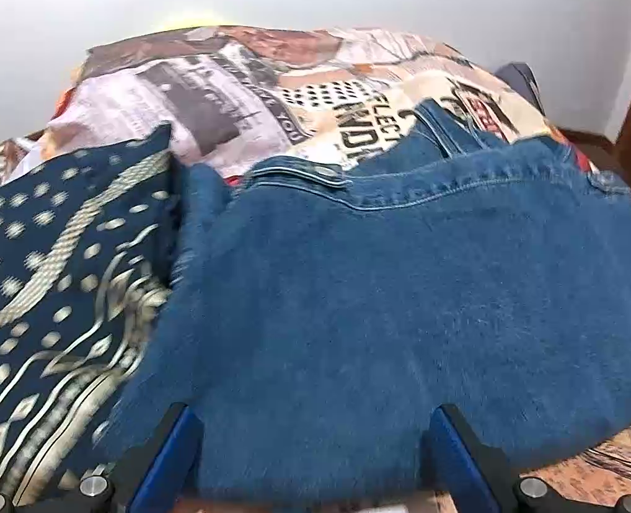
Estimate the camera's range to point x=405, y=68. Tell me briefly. In camera coordinates, point x=405, y=68 has a depth of 51.7 centimetres.
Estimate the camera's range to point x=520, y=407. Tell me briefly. In camera coordinates, point x=520, y=407 has a depth of 14.2 centimetres.
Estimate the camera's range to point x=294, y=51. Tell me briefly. In camera coordinates, point x=294, y=51 has a depth of 54.0 centimetres.
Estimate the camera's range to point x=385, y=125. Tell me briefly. In camera coordinates, point x=385, y=125 has a depth of 42.4 centimetres.
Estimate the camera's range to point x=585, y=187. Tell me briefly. In camera coordinates, point x=585, y=187 has a depth of 27.5 centimetres.
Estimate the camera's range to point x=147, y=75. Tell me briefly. In camera coordinates, point x=147, y=75 has a depth of 40.8 centimetres.
